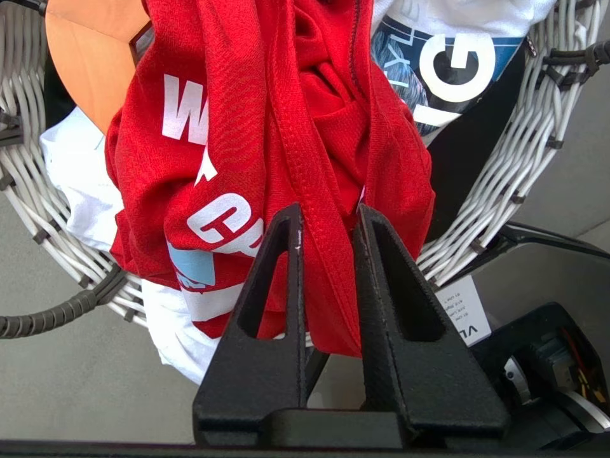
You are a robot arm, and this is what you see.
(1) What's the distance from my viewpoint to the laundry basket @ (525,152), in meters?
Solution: 0.296
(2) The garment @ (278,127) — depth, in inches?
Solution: 6.0
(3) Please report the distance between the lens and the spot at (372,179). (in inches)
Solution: 6.6
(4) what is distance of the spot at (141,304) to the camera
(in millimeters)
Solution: 294
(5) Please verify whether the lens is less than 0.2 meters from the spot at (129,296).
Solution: No.
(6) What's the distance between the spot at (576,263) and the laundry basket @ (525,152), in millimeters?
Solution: 236
